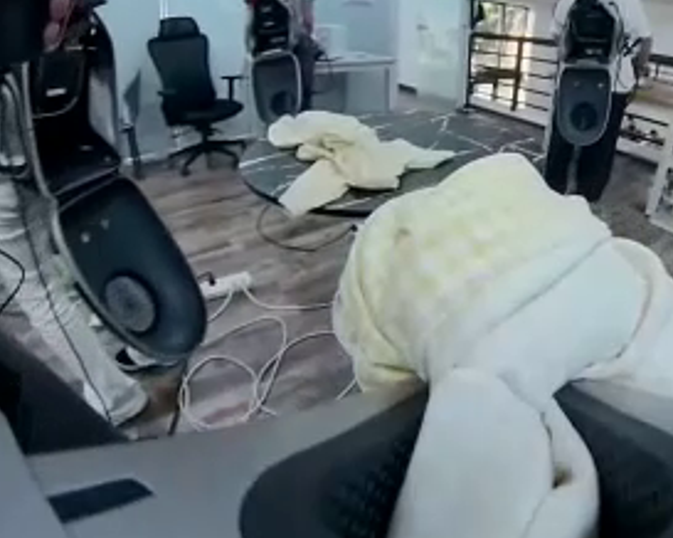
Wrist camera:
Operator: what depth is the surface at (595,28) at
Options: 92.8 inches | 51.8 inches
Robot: 51.8 inches
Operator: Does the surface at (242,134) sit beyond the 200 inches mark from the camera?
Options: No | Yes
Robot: No
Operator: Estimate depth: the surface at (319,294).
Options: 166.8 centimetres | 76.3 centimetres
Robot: 166.8 centimetres
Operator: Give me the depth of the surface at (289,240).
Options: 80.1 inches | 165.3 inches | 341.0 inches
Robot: 80.1 inches
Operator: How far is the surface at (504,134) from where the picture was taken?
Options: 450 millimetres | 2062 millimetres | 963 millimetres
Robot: 963 millimetres
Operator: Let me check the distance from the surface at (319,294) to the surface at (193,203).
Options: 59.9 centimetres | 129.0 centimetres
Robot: 129.0 centimetres
